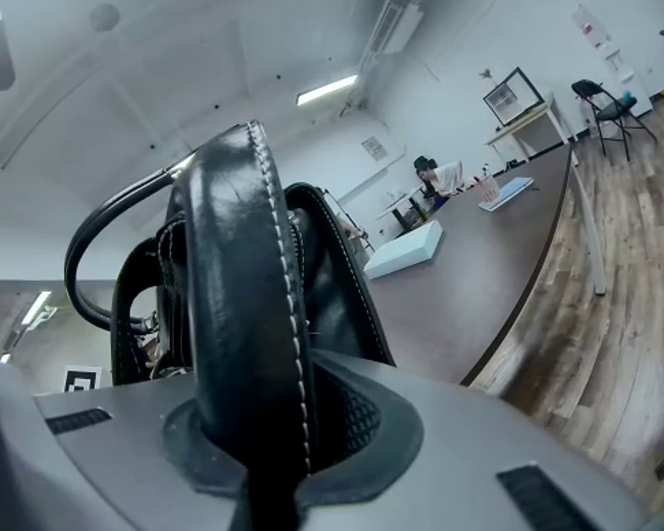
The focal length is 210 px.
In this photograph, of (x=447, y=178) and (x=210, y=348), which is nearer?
(x=210, y=348)

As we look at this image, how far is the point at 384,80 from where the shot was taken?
11.264ft

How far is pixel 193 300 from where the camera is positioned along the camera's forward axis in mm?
81

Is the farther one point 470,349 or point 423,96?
point 423,96

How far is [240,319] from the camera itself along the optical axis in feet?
0.271

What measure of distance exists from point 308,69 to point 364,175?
2.338 m

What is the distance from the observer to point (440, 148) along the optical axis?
12.469 ft

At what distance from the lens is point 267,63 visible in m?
2.001

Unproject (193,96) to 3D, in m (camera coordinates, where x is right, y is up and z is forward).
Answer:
(-1.658, 2.104, 1.721)

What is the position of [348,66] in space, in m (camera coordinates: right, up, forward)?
(0.463, 3.809, 3.006)

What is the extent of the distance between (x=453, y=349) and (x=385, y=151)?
4.986 metres

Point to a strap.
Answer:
[238,299]

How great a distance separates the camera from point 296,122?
352.6 centimetres

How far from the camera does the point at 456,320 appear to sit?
0.396m

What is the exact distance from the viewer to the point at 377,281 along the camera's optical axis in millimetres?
912

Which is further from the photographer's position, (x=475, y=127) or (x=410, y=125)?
(x=410, y=125)

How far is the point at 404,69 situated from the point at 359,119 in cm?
153.6

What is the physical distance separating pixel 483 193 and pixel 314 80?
379.1 centimetres
